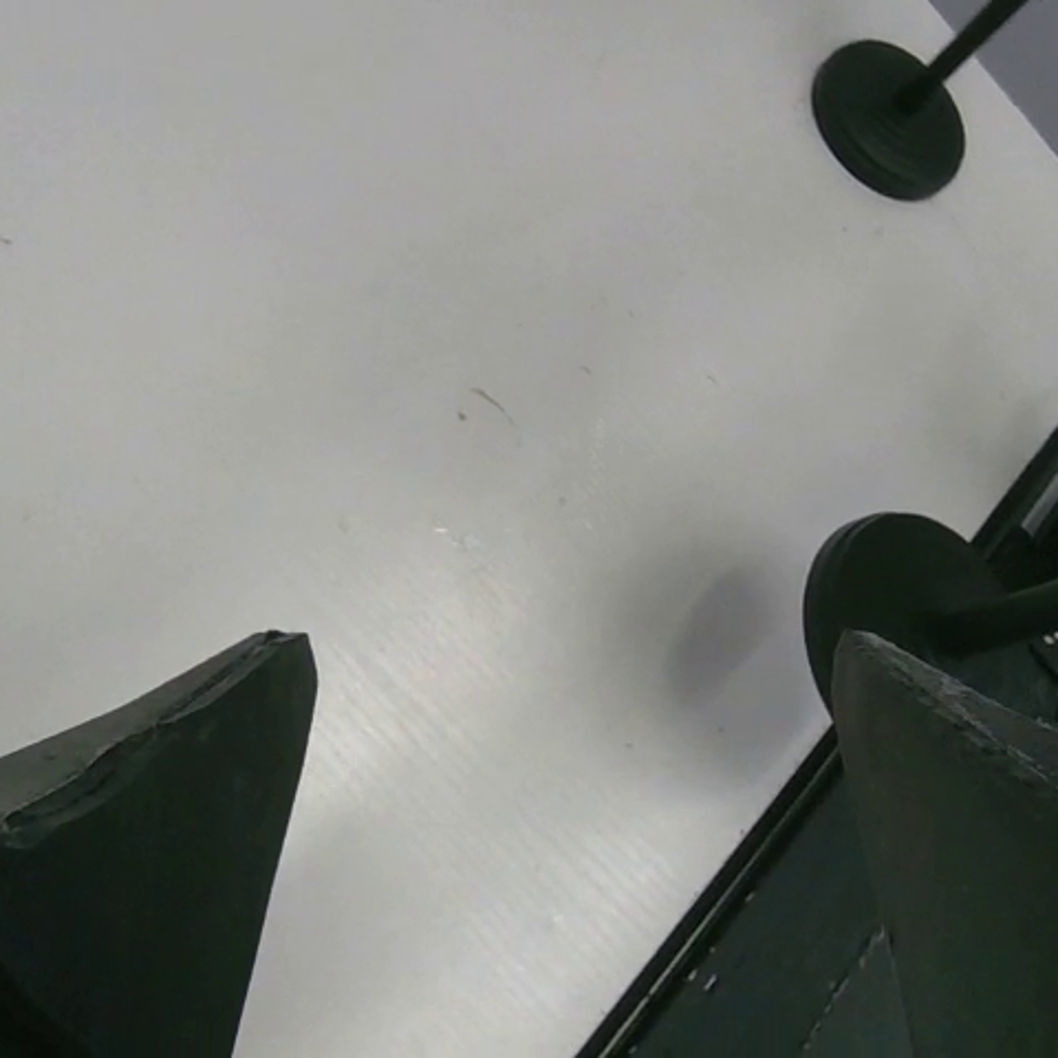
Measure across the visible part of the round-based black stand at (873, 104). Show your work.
Actual span ≈ 10.7 cm
Edge pixels: (828, 59), (948, 179)
Apparent span = √((948 − 828)² + (179 − 59)²) = 170 px
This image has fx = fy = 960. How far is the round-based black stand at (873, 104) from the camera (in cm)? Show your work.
Depth = focal length × actual span ÷ apparent span = 960 × 10.7 ÷ 170 = 60.4 cm
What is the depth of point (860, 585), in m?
0.362
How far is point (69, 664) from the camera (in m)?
0.361
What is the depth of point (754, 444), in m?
0.508
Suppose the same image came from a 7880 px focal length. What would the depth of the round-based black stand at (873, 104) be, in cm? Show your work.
Depth = focal length × actual span ÷ apparent span = 7880 × 10.7 ÷ 170 = 496.0 cm
